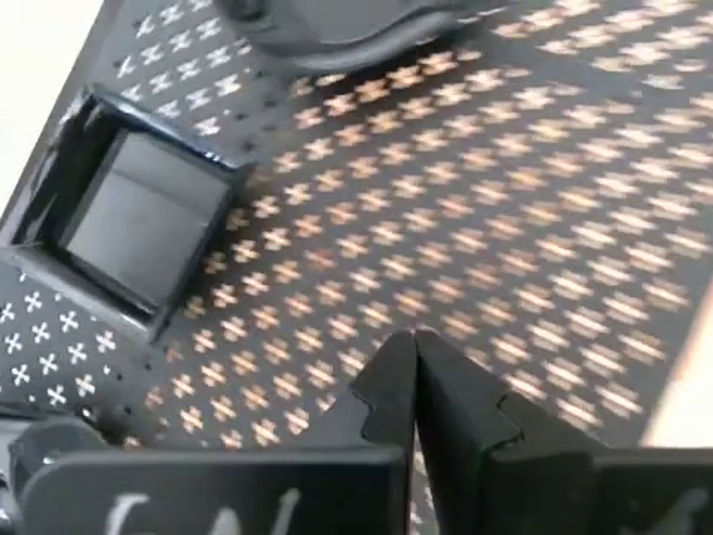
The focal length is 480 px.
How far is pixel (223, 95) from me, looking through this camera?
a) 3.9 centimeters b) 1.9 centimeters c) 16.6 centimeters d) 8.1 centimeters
c) 16.6 centimeters
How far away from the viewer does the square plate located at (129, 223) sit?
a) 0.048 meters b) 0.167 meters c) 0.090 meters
b) 0.167 meters
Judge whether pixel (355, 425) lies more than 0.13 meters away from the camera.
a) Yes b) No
b) No
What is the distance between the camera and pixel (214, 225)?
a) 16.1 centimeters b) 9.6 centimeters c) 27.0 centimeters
a) 16.1 centimeters
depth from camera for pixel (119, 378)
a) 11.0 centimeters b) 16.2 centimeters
b) 16.2 centimeters
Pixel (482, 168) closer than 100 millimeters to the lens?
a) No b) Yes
a) No
